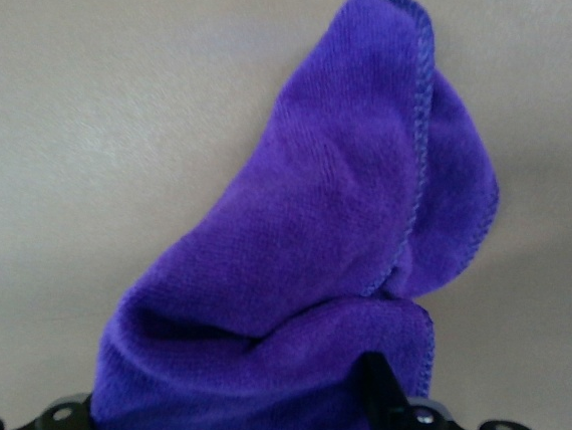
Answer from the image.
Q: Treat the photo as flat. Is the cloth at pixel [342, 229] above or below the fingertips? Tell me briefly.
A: In the photo, the cloth at pixel [342, 229] is above the fingertips.
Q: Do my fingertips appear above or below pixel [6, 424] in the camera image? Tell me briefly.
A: The fingertips appear above pixel [6, 424] in the camera image.
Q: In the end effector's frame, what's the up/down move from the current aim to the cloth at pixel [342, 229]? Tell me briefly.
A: A correction of 6.3 centimetres up.
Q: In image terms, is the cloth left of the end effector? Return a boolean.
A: false
